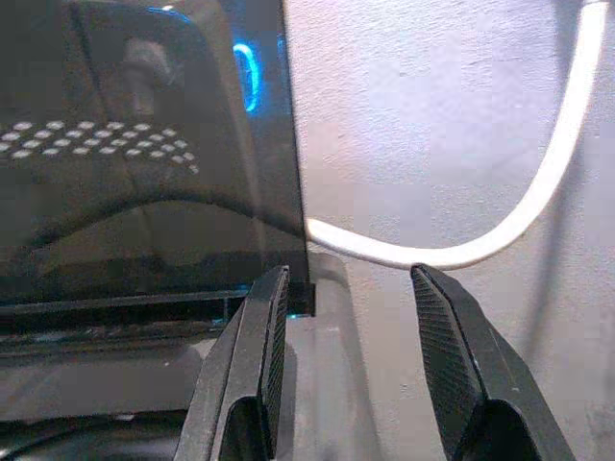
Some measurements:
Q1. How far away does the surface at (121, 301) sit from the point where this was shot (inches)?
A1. That's 12.0 inches.

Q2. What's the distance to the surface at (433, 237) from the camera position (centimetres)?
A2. 44.8 centimetres or so.

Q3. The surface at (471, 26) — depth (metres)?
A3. I'd say 0.375 metres.

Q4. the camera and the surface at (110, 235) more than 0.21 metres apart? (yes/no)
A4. Yes.

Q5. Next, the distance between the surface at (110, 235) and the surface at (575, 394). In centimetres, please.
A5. approx 58.8 centimetres

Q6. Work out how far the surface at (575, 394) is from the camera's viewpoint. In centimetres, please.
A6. Its depth is about 51.2 centimetres.

